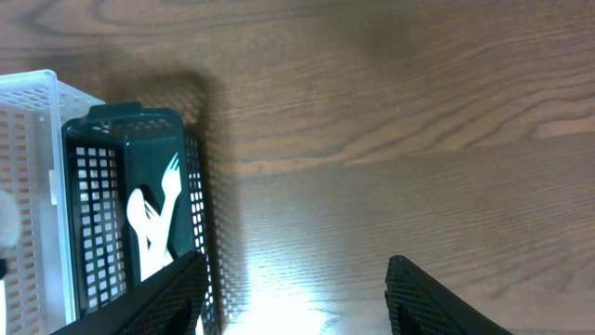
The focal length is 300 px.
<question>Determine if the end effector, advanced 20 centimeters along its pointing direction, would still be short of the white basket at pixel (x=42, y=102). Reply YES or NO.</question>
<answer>YES</answer>
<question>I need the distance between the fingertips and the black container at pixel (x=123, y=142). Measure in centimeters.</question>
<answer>Approximately 35.6 centimeters</answer>
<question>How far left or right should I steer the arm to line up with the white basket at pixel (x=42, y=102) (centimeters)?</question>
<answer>Left 30.3 centimeters</answer>
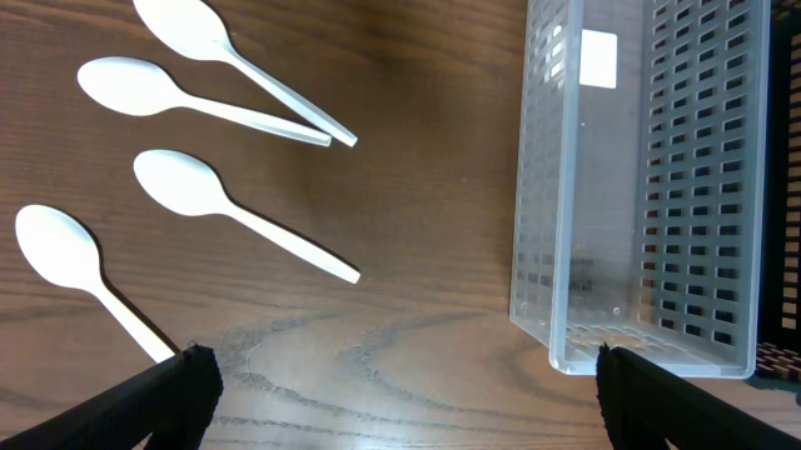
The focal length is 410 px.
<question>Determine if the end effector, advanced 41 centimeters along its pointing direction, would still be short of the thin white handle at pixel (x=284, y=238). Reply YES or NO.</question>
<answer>NO</answer>
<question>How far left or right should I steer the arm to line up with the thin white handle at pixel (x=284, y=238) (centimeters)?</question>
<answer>Left 8.2 centimeters</answer>
